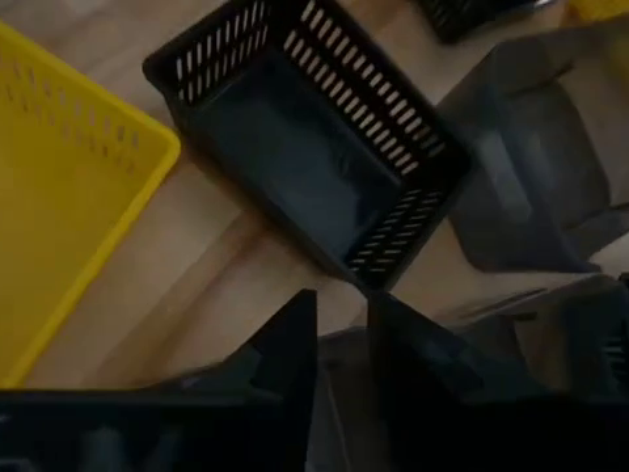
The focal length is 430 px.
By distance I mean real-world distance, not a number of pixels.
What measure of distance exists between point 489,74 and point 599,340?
23.3 centimetres

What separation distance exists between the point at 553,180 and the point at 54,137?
349 millimetres

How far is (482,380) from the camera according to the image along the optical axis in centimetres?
6.3

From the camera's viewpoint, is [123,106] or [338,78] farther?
[338,78]

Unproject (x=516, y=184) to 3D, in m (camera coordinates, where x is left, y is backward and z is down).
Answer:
(-0.110, -0.232, -0.028)

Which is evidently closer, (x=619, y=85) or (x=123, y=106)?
(x=123, y=106)

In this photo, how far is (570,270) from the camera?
0.754 ft

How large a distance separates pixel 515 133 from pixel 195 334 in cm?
20.0

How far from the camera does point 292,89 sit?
263 millimetres

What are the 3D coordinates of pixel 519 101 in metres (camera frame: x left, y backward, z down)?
(-0.166, -0.344, -0.109)

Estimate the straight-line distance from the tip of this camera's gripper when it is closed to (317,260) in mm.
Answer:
127

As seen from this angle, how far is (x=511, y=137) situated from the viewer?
0.228m

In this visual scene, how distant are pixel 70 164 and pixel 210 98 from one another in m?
0.082

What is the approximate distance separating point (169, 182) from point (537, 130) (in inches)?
11.47

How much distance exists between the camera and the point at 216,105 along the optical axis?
0.244 m

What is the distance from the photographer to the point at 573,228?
1.110 ft

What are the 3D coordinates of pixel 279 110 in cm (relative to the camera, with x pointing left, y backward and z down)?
(2.1, -25.7, -7.6)

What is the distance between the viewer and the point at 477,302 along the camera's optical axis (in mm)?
291

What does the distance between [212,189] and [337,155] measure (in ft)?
0.265

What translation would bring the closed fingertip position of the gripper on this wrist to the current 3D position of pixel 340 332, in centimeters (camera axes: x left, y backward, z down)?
(-0.6, -13.9, 3.6)

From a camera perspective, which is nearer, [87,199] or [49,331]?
[49,331]

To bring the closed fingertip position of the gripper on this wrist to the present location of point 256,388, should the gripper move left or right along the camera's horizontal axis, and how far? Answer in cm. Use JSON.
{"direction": "left", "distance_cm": 1.7}

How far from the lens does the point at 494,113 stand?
0.752 ft

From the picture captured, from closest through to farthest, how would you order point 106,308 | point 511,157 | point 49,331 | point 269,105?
point 49,331
point 106,308
point 511,157
point 269,105

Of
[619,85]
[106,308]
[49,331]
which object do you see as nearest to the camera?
[49,331]

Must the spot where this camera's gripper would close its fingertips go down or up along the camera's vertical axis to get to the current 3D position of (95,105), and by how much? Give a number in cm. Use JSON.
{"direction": "up", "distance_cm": 7.5}

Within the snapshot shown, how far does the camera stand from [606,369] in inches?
12.84
